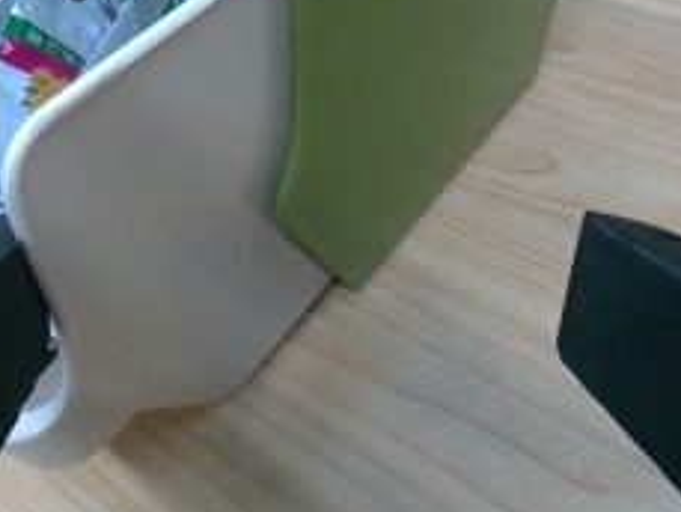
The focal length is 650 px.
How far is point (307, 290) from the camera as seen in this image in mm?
180

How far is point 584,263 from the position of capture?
0.097 metres

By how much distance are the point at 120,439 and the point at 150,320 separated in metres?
0.076

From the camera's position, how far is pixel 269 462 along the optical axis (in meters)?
0.168

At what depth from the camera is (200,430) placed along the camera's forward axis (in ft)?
0.565

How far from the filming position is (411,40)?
0.469ft

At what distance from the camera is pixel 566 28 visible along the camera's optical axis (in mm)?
273

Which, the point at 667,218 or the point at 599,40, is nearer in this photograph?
the point at 667,218

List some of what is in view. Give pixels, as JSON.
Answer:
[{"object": "sachets", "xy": [10, 25]}]

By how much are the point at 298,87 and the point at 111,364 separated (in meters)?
0.057

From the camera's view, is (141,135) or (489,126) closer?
(141,135)

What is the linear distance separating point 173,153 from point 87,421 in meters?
0.054

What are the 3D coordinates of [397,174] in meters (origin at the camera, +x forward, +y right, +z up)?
(0.175, 0.014, 0.022)

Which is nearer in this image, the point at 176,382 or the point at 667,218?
the point at 176,382

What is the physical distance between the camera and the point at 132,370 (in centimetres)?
11.7

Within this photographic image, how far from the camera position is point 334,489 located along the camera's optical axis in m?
0.164

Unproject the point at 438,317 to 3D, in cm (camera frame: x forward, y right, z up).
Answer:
(19.3, 2.7, -1.7)

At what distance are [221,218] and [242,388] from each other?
3.22 inches
